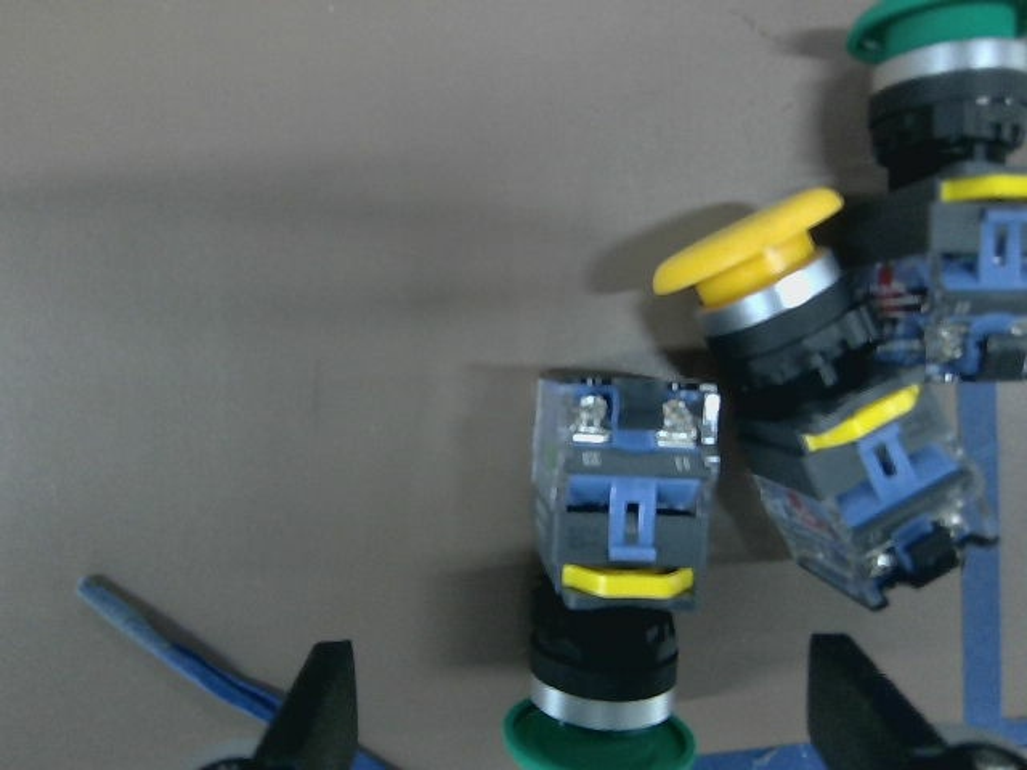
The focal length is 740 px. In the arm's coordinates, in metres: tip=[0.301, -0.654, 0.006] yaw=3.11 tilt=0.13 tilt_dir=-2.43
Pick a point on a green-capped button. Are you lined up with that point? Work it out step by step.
Green-capped button: at (896, 28)
Spot straight below the gripper: (575, 654)
Offset right in the picture ≈ 0.065 m
Offset up in the picture ≈ 0.128 m
Picture right, in the arm's axes = (cos(yaw), sin(yaw)) = (cos(3.11), sin(3.11)) = (-1.000, 0.032)
Picture up, in the arm's axes = (-sin(yaw), cos(yaw)) = (-0.032, -1.000)
Move = offset right × picture right + offset up × picture up = 0.065 × (-1.000, 0.032) + 0.128 × (-0.032, -1.000) = (-0.069, -0.126) m
Target = tip + move = (0.301, -0.654) + (-0.069, -0.126) = (0.232, -0.780) m
Distance to move = √((-0.069)² + (-0.126)²) = 0.144 m
Lined up (within 0.02 m)? 0.144 ≥ 0.02, so no
